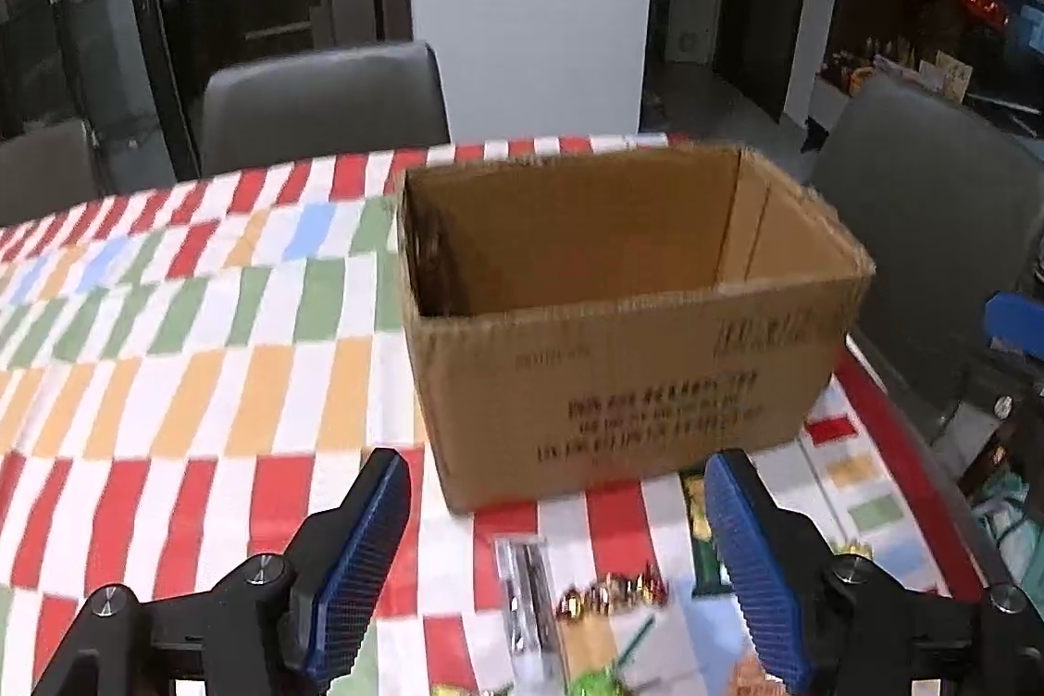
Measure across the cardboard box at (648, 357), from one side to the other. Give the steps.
Real span ~ 19.8 cm
Opposite edges: (614, 153), (667, 471)
Apparent span = sqrt((667 - 614)**2 + (471 - 153)**2) = 322 px
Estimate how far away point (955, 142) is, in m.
0.60
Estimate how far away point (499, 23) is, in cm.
126.8
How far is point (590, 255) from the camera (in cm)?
38.9
